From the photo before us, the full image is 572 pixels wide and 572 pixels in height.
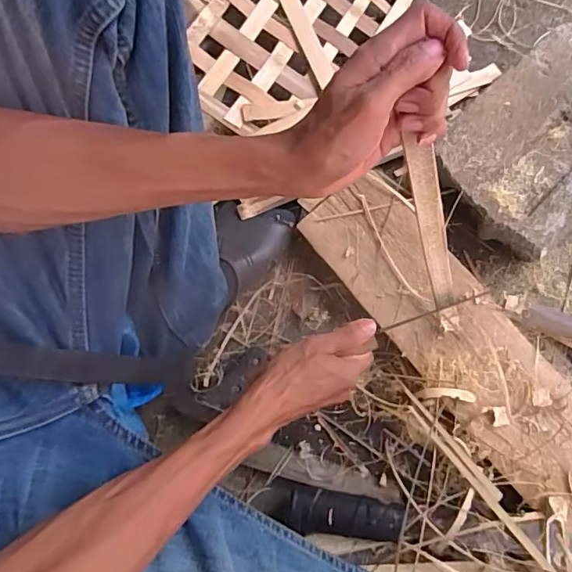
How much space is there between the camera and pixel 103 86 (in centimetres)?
34.3

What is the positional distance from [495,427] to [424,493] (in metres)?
0.109

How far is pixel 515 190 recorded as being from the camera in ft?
1.795

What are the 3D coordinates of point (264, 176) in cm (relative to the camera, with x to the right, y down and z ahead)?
(-1.1, -7.0, 31.1)

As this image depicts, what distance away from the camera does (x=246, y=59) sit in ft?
2.241

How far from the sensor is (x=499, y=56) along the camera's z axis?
0.685 metres

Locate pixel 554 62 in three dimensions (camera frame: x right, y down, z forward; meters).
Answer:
(0.347, -0.289, 0.565)

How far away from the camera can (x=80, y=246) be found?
0.395m

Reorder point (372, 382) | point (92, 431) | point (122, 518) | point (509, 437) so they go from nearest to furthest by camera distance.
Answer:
point (122, 518) → point (92, 431) → point (509, 437) → point (372, 382)

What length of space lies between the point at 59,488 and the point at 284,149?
305mm

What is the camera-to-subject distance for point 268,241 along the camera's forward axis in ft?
2.037

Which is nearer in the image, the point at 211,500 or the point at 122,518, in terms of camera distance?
the point at 122,518

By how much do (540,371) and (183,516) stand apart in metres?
0.401

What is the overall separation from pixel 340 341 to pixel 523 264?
1.016 feet

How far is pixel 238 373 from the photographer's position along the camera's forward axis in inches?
24.14

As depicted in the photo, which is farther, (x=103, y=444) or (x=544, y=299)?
(x=544, y=299)

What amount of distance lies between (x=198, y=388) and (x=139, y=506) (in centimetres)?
24.7

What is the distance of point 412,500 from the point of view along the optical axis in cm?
52.9

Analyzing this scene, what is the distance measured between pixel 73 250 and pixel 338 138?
0.736 feet

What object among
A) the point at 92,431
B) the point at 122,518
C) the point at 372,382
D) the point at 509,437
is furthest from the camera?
the point at 372,382

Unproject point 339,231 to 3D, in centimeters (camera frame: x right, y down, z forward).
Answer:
(7.3, -7.1, 61.0)

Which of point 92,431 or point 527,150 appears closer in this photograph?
point 92,431

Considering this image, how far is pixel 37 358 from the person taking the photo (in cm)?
39.8
